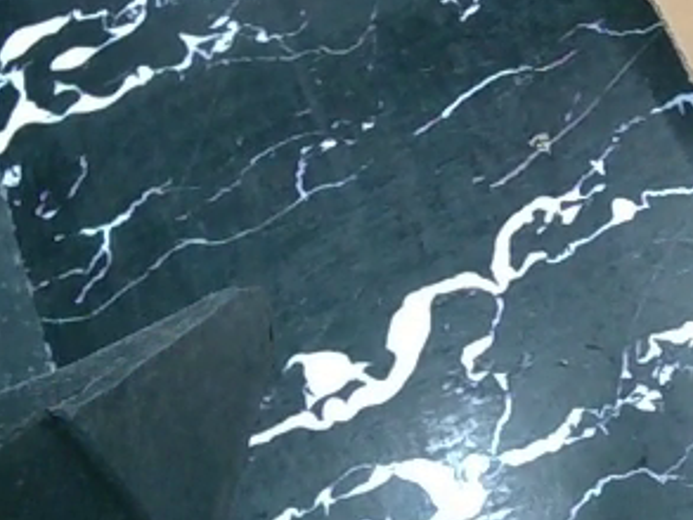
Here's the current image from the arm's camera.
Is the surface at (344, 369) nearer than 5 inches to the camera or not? No
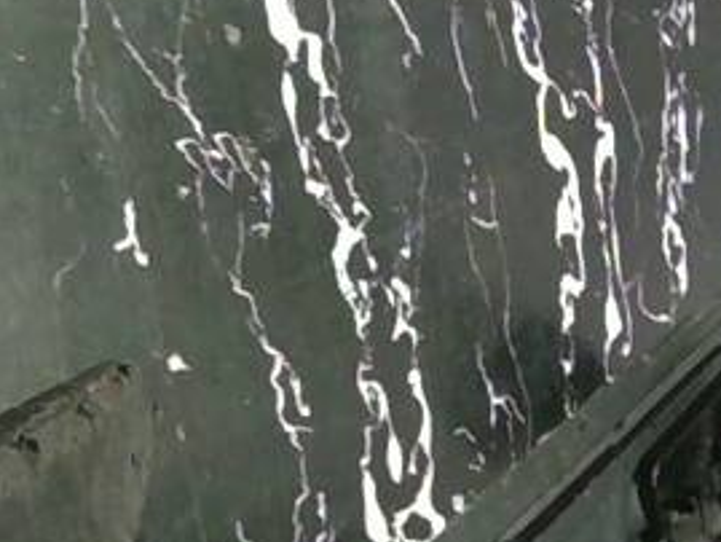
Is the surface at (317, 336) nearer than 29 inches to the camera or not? Yes
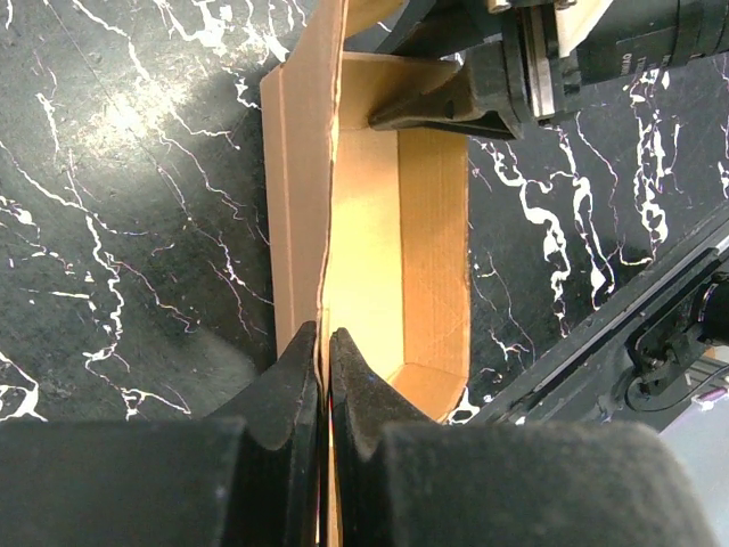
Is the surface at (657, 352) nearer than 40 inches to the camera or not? Yes
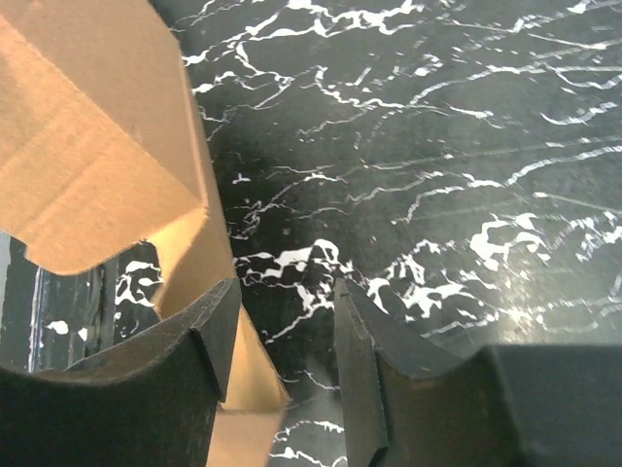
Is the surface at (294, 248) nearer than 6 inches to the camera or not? No
